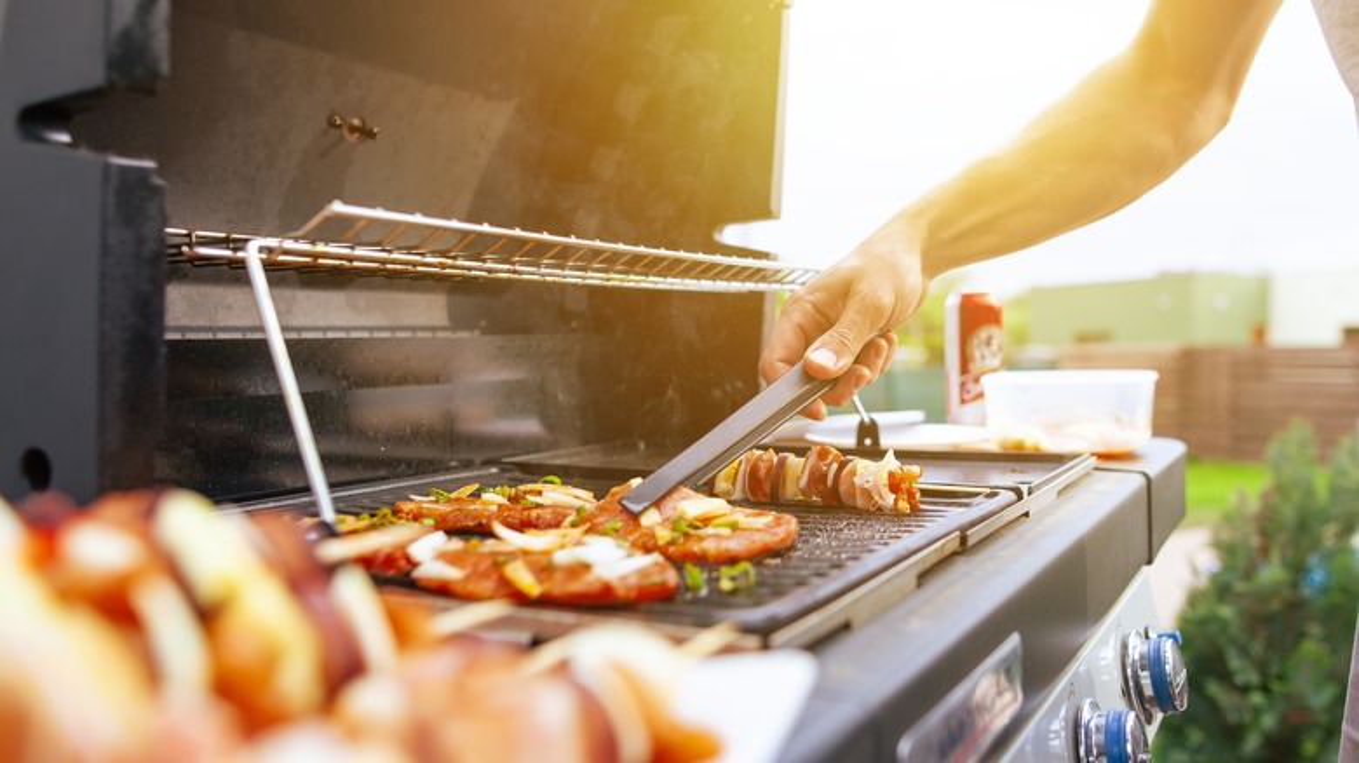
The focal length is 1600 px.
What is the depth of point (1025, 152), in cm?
138.8
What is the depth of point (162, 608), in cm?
72.5
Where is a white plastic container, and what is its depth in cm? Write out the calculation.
Position in the image: (1070, 410)
Edges: (987, 410), (1152, 410)
Size in the image = 1152 − 987 = 165 px
Physical size ≈ 16.3 cm
Depth = focal length × physical size / size in the image = 1600 × 16.3 / 165 = 158.1 cm
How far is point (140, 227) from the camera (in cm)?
88.3
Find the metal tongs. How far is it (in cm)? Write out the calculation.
Position in the image: (730, 436)
Edges: (628, 507), (831, 378)
Size in the image = √((831 − 628)² + (507 − 378)²) = 241 px
Physical size ≈ 17.1 cm
Depth = focal length × physical size / size in the image = 1600 × 17.1 / 241 = 113.5 cm
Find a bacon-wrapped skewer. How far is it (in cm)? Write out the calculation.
Position in the image: (819, 479)
Edges: (715, 476), (915, 485)
Size in the image = √((915 − 715)² + (485 − 476)²) = 200 px
Physical size ≈ 15.9 cm
Depth = focal length × physical size / size in the image = 1600 × 15.9 / 200 = 127.2 cm
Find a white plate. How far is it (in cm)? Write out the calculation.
Position in the image: (908, 436)
Edges: (807, 438), (990, 434)
Size in the image = √((990 − 807)² + (438 − 434)²) = 183 px
Physical size ≈ 18.3 cm
Depth = focal length × physical size / size in the image = 1600 × 18.3 / 183 = 160.0 cm
